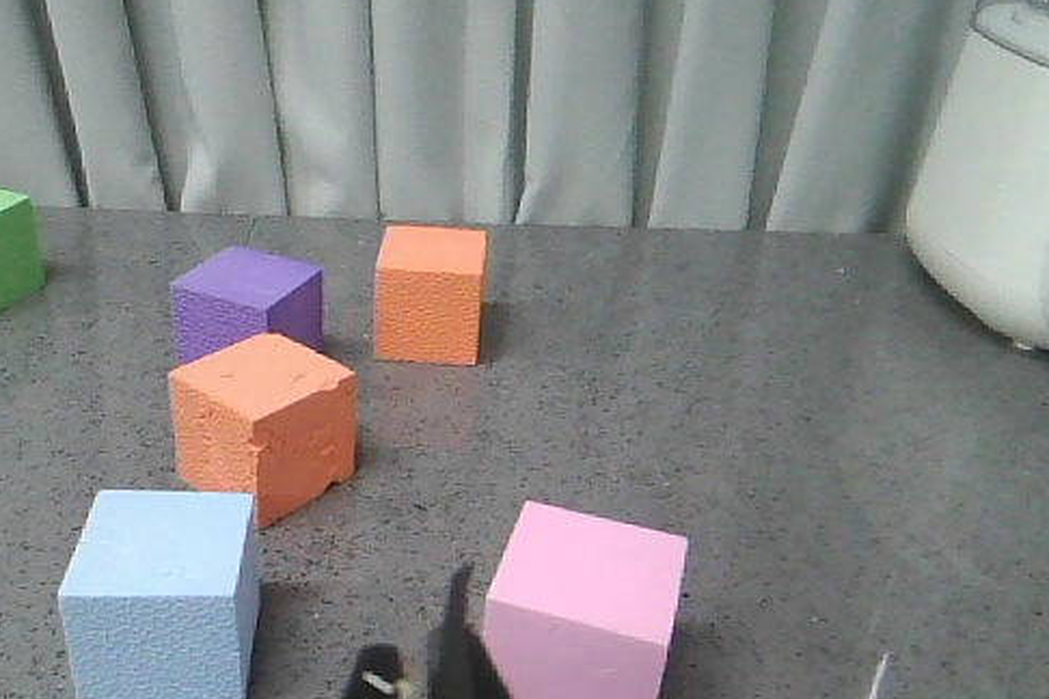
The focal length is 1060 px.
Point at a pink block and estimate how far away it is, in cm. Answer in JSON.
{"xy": [586, 587], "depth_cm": 36.6}
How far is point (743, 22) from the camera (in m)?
0.72
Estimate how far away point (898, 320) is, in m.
0.68
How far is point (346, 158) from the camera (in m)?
0.78
